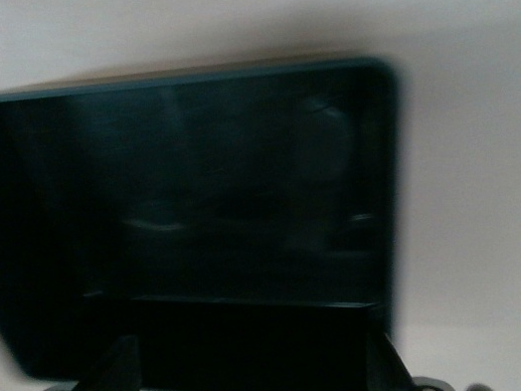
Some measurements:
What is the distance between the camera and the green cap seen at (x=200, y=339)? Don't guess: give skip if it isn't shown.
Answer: skip
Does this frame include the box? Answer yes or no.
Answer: yes
